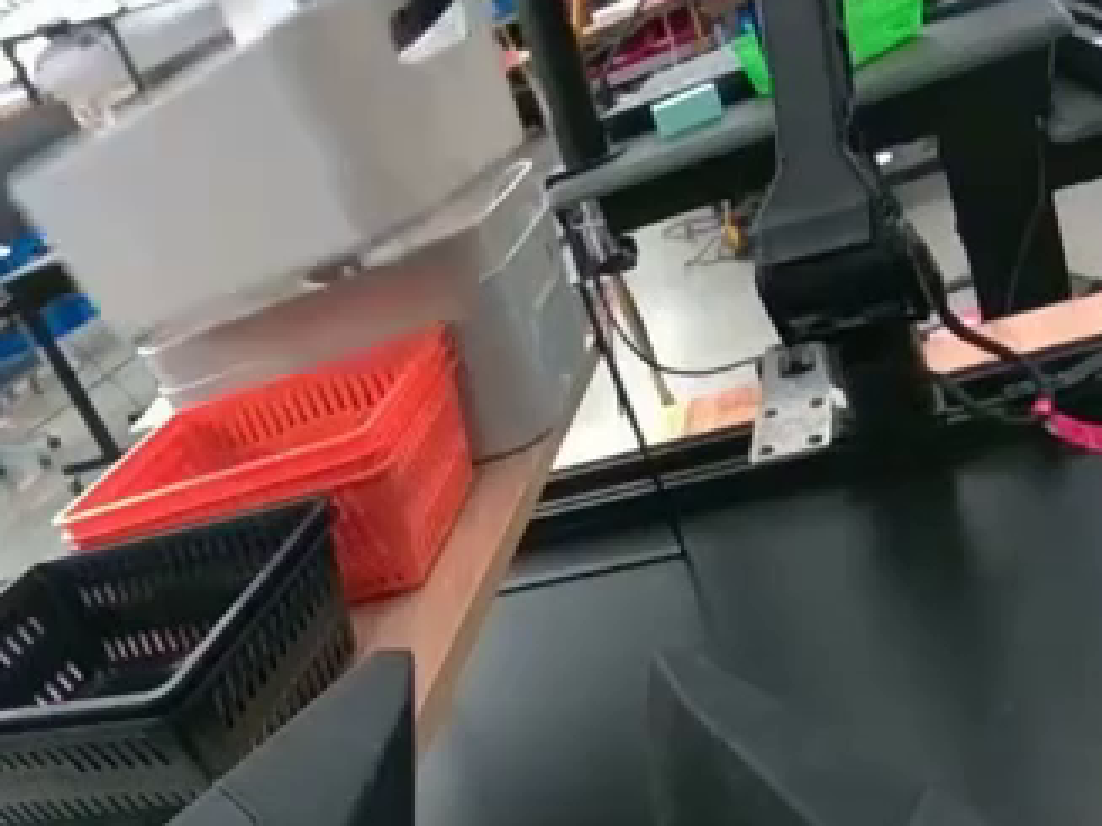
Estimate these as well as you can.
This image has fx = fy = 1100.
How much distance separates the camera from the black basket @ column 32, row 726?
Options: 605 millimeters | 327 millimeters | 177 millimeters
327 millimeters

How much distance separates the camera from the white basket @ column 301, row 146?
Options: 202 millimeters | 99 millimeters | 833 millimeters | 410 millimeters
410 millimeters

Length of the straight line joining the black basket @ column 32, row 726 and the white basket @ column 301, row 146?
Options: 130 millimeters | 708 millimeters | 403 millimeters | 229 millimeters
229 millimeters

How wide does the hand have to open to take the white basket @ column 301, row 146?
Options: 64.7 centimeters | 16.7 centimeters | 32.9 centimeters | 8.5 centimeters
8.5 centimeters

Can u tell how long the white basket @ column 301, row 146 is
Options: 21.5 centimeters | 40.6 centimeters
21.5 centimeters

